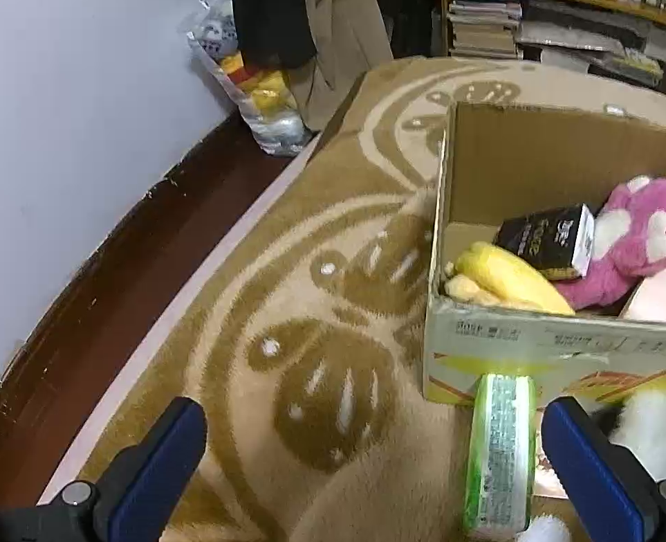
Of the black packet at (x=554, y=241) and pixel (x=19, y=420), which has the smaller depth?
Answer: the black packet at (x=554, y=241)
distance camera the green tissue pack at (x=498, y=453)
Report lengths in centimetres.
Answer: about 16.2 centimetres
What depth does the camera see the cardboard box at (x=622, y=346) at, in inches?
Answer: about 5.6 inches
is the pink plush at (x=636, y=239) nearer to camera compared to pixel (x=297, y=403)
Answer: yes
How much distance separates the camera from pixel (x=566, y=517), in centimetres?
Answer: about 17.5 centimetres
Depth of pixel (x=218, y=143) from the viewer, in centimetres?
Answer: about 121.4 centimetres
